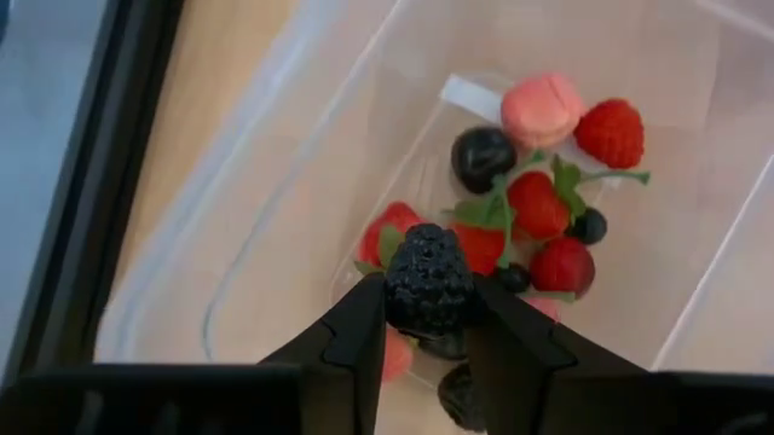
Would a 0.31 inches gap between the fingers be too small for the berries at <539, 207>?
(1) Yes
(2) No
(1) Yes
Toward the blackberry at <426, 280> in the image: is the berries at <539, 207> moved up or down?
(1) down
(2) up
(1) down
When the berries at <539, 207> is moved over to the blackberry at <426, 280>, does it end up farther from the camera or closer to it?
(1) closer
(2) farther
(1) closer
